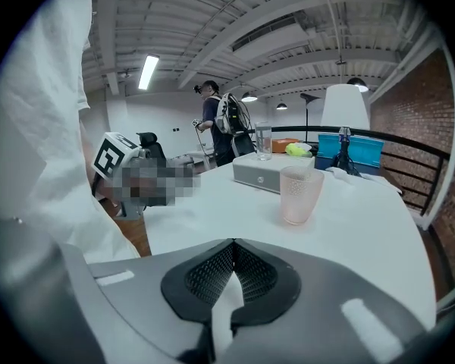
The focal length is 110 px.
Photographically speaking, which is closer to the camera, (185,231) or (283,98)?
(185,231)

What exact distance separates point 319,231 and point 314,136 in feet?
15.659

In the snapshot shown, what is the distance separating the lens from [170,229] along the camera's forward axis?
24.0cm

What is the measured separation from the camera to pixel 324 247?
134 mm

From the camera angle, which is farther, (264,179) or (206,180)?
(206,180)

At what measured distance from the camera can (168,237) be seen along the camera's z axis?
0.217 m

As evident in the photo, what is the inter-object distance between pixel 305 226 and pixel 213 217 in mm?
198

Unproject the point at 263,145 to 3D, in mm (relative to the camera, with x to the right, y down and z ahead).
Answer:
(121, -125, 366)

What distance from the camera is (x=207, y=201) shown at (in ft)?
1.091

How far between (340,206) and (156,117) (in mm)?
4144

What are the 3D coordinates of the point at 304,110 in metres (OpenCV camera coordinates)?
(3.262, -3.114, 3.867)

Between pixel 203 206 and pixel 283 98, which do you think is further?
pixel 283 98

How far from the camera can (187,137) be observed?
11.980 feet

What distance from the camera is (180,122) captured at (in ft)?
11.175

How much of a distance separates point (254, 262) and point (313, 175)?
201 mm

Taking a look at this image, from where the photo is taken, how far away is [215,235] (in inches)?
8.28

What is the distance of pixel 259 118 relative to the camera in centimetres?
493.2

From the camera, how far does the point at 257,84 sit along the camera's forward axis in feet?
12.295

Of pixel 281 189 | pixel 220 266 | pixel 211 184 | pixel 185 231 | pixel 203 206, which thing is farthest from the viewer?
pixel 211 184

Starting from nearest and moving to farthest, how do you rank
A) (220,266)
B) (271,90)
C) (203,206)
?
(220,266) < (203,206) < (271,90)

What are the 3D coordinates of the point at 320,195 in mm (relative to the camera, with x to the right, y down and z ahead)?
(252, 38, 256)

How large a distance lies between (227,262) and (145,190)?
171mm

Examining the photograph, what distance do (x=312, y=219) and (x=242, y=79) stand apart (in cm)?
472.2
